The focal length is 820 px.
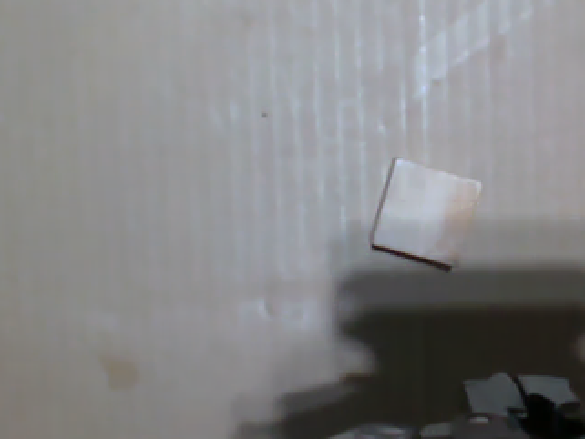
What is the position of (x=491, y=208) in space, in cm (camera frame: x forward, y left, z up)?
(30.0, -7.3, 0.4)

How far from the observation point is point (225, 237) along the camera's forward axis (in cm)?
30.8

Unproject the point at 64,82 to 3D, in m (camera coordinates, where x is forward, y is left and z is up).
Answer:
(0.308, 0.082, 0.049)

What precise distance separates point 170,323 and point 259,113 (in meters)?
0.084

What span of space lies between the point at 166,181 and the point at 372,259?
0.081 metres

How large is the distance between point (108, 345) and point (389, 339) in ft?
0.340

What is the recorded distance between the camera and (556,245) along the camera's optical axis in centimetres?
29.9

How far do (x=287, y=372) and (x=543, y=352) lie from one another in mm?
96

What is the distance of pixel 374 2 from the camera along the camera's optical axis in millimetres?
298

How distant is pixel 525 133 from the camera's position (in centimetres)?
29.7

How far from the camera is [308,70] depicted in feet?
0.990

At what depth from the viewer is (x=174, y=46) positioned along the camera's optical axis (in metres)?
0.305

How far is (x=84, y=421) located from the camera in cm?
31.6

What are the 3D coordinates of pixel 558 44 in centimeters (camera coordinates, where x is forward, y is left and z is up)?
(29.4, -9.7, 6.4)

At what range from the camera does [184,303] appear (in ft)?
1.019

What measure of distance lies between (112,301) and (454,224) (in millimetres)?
129

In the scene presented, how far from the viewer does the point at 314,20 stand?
0.300 meters
